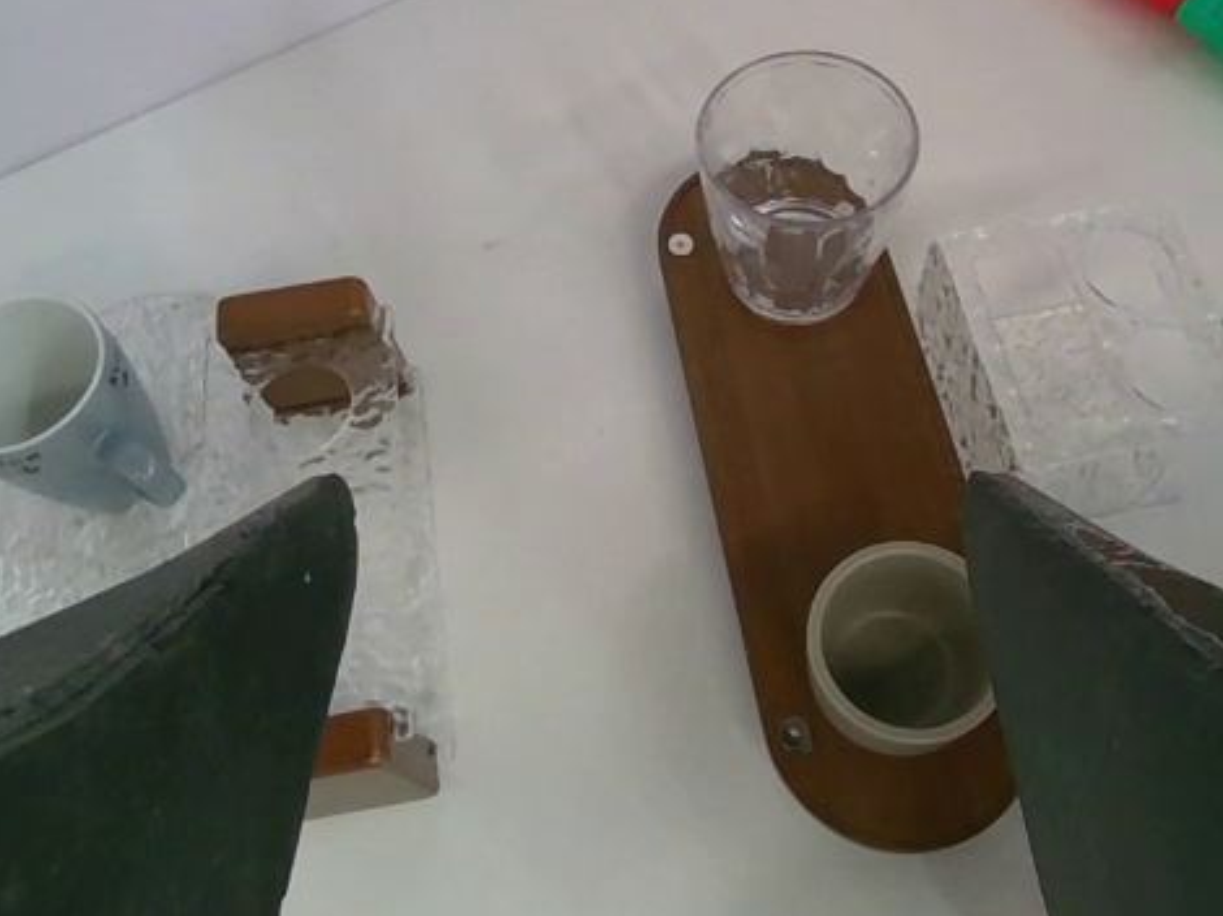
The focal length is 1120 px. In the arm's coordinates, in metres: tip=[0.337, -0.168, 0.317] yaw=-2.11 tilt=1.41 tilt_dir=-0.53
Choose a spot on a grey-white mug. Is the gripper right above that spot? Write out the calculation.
Grey-white mug: pixel (35, 391)
Where the gripper would land: (712, 826)
Offset right in the picture ~ -0.261 m
Offset up in the picture ~ 0.150 m
Picture right, in the arm's axes = (cos(yaw), sin(yaw)) = (cos(-2.11), sin(-2.11)) = (-0.513, -0.858)
Picture up, in the arm's axes = (-sin(yaw), cos(yaw)) = (0.858, -0.513)
Move = offset right * picture right + offset up * picture up = -0.261 * (-0.513, -0.858) + 0.150 * (0.858, -0.513) = (0.263, 0.147) m
Goal = tip + move = (0.337, -0.168) + (0.263, 0.147) = (0.600, -0.021) m
Length of the move = sqrt(0.263**2 + 0.147**2) = 0.301 m
Lined up (within 0.02 m)? 0.301 >= 0.02, so no
